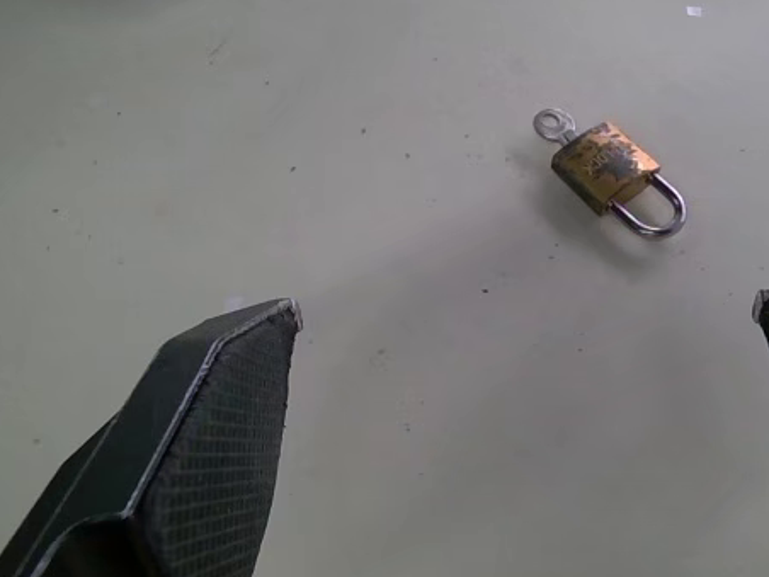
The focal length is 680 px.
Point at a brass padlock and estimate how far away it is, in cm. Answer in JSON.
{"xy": [601, 162], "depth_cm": 18.9}
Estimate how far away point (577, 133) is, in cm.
20.3
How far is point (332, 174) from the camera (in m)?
0.201
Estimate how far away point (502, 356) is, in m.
0.168
